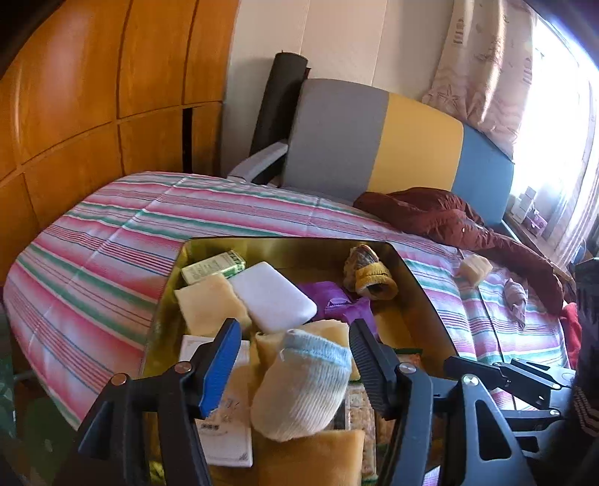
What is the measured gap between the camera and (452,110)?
746mm

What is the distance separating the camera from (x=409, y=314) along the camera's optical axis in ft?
0.844

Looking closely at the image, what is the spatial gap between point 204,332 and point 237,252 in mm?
132

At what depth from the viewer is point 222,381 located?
0.084 meters

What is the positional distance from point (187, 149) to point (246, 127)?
40.8 centimetres

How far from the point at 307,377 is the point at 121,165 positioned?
0.887 metres

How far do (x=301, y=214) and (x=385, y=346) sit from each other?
36.6 centimetres

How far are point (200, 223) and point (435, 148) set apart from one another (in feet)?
3.162

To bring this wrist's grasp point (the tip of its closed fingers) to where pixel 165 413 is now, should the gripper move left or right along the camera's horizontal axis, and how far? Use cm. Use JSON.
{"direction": "left", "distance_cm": 3.9}

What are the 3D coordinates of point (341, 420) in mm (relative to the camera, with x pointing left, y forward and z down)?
(-38, 153, 130)

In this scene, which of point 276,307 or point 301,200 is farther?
point 301,200

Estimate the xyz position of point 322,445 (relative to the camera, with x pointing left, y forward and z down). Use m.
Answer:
(-0.018, 0.113, 0.119)

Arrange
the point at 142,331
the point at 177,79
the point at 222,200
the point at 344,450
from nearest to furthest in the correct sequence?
1. the point at 344,450
2. the point at 142,331
3. the point at 222,200
4. the point at 177,79

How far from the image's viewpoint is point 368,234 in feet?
1.338

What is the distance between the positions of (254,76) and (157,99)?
2.033ft

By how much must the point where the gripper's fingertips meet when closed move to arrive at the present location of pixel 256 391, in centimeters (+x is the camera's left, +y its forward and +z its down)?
(2.5, 0.2, 5.1)

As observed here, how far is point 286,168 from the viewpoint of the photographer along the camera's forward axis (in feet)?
3.186

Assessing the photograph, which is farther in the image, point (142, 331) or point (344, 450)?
point (142, 331)

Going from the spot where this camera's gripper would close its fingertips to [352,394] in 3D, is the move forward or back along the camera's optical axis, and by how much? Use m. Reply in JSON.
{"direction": "forward", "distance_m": 0.042}

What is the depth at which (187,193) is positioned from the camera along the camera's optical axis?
44.6 cm

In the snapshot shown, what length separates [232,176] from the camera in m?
0.600

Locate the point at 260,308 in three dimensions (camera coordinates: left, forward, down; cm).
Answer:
(3.5, 22.9, 4.8)

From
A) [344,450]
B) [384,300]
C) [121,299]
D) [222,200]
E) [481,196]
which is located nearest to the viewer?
[344,450]

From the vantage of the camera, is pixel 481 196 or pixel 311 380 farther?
pixel 481 196

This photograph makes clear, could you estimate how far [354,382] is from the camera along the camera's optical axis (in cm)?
18.4

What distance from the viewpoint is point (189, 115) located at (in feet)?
2.732

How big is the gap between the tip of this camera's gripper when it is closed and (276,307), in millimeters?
102
